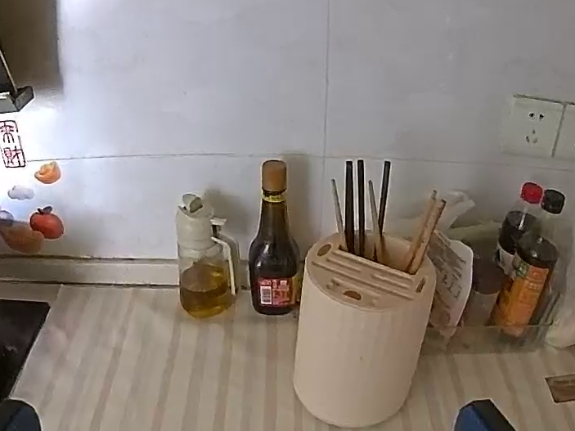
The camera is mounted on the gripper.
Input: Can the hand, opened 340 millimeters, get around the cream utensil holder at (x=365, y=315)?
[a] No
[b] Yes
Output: [b]
